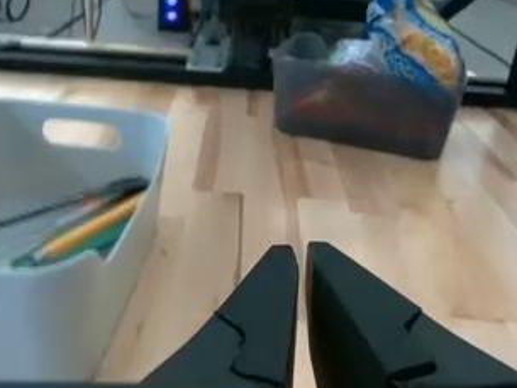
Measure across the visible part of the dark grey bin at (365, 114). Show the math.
Physical size ≈ 18.4 cm
Edges: (273, 74), (446, 133)
Apparent size = sqrt((446 - 273)^2 + (133 - 74)^2) = 183 px
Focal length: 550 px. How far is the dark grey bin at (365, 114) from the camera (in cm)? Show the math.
Distance from the camera = focal length * physical size / apparent size = 550 * 18.4 / 183 = 55.3 cm
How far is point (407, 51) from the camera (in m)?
0.519
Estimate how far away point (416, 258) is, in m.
0.396
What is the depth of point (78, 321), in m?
0.249
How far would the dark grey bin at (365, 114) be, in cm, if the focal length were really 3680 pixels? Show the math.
Distance from the camera = focal length * physical size / apparent size = 3680 * 18.4 / 183 = 370.0 cm
